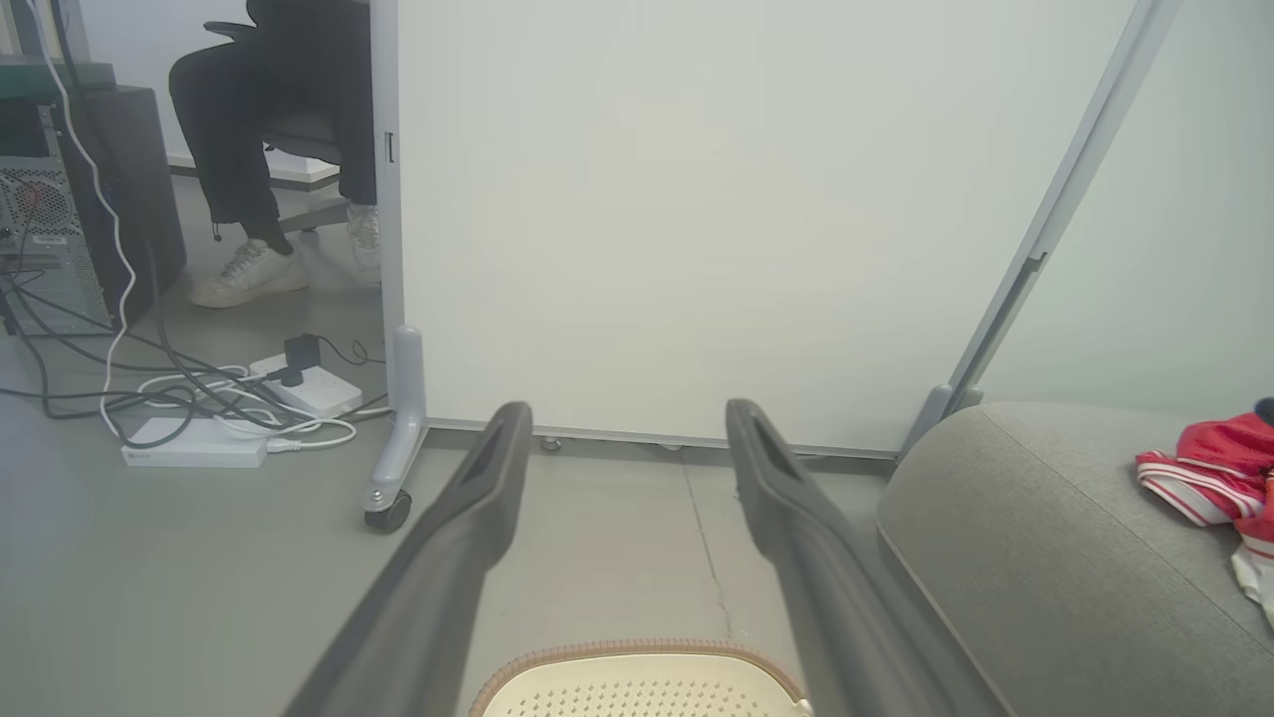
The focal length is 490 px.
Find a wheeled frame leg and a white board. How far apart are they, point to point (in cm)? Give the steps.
Wheeled frame leg: at (386, 501), depth ≈ 64.1 cm
White board: at (728, 180), depth ≈ 66.0 cm
Offset in the image plane ≈ 62.6 cm
Depth offset = 66.0 - 64.1 = 1.9 cm
Straight-line distance = √(offset in the image plane² + depth offset²) = √(62.6² + 1.9²) = 62.6 cm
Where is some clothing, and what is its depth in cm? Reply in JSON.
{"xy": [299, 68], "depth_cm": 100.8}
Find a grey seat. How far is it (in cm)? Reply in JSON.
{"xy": [1103, 620], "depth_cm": 39.6}
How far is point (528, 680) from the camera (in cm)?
40.5
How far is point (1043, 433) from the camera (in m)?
0.530
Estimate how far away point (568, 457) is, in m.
0.881
